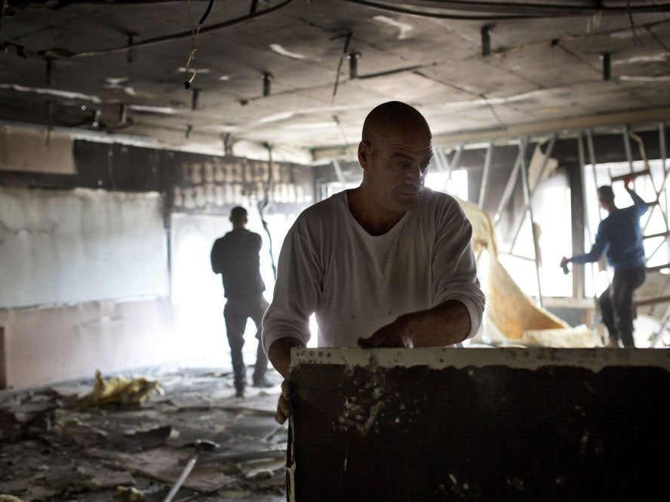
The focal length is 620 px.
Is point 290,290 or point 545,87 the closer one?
point 290,290

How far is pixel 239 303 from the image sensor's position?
650 centimetres

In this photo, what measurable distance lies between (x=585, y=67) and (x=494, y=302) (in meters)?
2.95

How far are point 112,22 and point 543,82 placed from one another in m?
4.40

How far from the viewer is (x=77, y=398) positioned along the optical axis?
6172mm

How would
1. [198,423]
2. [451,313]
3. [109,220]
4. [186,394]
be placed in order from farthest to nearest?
1. [109,220]
2. [186,394]
3. [198,423]
4. [451,313]

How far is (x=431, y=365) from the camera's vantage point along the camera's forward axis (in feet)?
3.99

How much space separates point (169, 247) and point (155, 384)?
276cm

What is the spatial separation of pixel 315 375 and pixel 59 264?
268 inches

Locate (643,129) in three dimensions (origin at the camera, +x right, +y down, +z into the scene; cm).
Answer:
(415, -164, 839)

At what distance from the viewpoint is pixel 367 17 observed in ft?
14.7

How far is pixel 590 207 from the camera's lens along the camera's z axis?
8859 mm

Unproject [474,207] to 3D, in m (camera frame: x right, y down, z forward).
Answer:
(1.69, -0.52, 7.54)

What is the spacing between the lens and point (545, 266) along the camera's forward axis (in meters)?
9.21

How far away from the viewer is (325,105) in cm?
756

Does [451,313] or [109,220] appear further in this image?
[109,220]

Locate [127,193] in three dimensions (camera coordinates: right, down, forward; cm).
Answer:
(-273, -76, 819)

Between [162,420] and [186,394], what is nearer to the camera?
[162,420]

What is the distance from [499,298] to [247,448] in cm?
416

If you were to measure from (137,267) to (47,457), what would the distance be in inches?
160

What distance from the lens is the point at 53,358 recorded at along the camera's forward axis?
7285 mm

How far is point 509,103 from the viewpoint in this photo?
7680 mm

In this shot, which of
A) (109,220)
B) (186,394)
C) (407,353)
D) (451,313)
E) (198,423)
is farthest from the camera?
(109,220)
